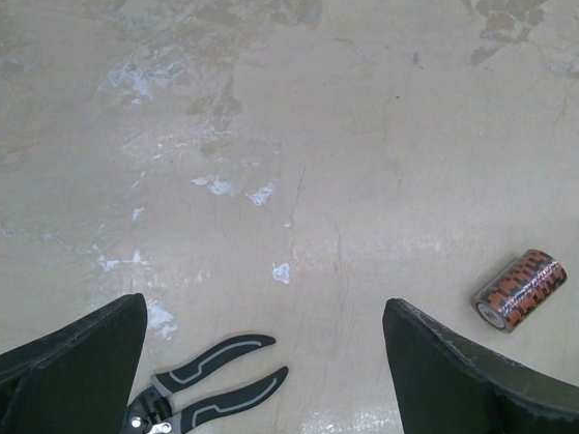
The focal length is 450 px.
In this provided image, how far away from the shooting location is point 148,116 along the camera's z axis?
0.393m

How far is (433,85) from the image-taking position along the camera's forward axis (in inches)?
16.51

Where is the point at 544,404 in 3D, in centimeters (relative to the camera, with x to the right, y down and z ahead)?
(3.7, 2.7, 6.3)

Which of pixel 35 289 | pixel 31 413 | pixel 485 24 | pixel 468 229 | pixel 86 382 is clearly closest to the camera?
pixel 31 413

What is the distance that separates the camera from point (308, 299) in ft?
1.261

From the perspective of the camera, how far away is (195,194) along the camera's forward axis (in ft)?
1.273

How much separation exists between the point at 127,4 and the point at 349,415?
0.412m

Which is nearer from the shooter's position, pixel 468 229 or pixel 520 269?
pixel 520 269

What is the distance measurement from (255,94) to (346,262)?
0.558 ft

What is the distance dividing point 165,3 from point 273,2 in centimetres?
9.9

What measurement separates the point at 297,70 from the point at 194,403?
30.2cm

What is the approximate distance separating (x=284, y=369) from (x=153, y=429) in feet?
0.378

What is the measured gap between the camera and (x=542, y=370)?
0.394 metres

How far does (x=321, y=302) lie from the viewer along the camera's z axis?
1.264 ft

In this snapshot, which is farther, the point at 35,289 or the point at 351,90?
the point at 351,90

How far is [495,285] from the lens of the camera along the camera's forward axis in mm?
374

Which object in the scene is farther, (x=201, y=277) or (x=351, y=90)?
(x=351, y=90)

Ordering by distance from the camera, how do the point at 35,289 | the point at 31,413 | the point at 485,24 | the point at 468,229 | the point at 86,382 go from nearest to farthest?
1. the point at 31,413
2. the point at 86,382
3. the point at 35,289
4. the point at 468,229
5. the point at 485,24

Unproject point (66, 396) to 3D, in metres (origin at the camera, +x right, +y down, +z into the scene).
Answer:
(-0.047, 0.038, 0.092)

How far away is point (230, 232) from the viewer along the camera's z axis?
0.386 m

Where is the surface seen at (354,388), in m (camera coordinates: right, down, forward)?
(0.056, 0.147, 0.378)

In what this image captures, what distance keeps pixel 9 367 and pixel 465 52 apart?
0.447 m

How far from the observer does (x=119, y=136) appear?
0.389 meters
